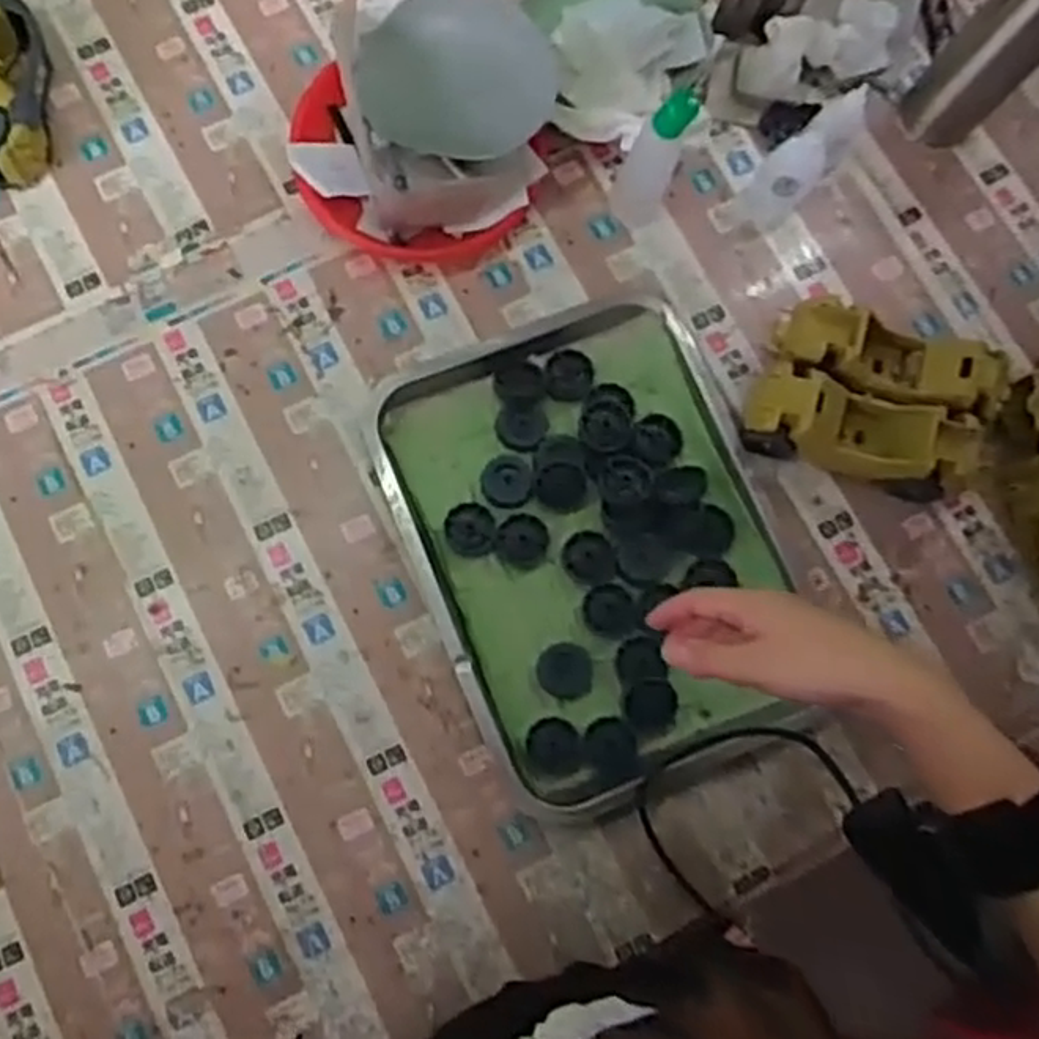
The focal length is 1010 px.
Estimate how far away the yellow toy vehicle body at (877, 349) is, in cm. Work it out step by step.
Endpoints: (775, 326), (1005, 397)
Real size ≈ 18.2 cm
Apparent size = √((1005 − 775)² + (397 − 326)²) = 241 px
Depth = focal length × real size ÷ apparent size = 1010 × 18.2 ÷ 241 = 76.3 cm
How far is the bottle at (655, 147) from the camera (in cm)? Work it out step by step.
Endpoints: (690, 84), (628, 227)
Real size ≈ 11.7 cm
Apparent size = √((690 − 628)² + (227 − 84)²) = 156 px
Depth = focal length × real size ÷ apparent size = 1010 × 11.7 ÷ 156 = 75.8 cm
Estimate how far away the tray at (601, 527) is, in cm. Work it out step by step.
Endpoints: (449, 355), (626, 802)
Real size ≈ 35.6 cm
Apparent size = √((626 − 449)² + (802 − 355)²) = 481 px
Depth = focal length × real size ÷ apparent size = 1010 × 35.6 ÷ 481 = 74.8 cm
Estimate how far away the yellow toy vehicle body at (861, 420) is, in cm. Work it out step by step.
Endpoints: (745, 400), (978, 464)
Real size ≈ 18.0 cm
Apparent size = √((978 − 745)² + (464 − 400)²) = 242 px
Depth = focal length × real size ÷ apparent size = 1010 × 18.0 ÷ 242 = 75.1 cm
